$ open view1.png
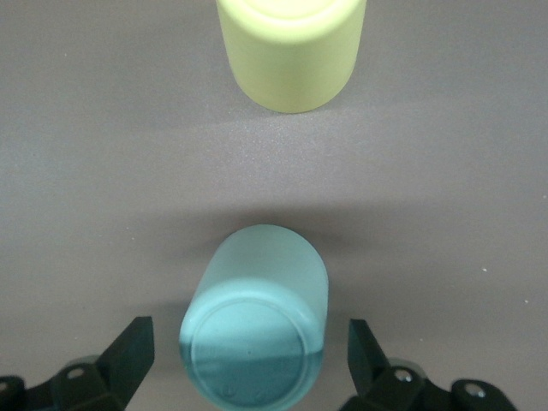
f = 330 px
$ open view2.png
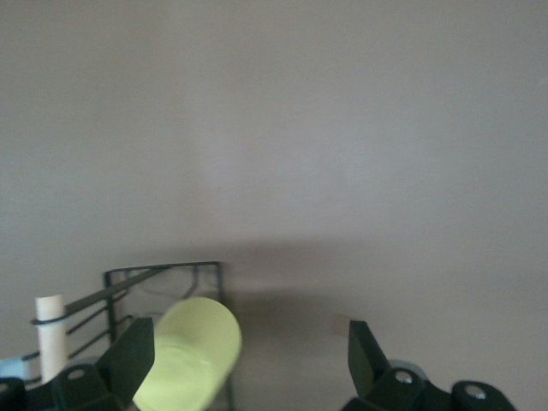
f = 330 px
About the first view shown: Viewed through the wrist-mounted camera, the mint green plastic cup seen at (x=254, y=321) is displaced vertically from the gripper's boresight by 1 in up.
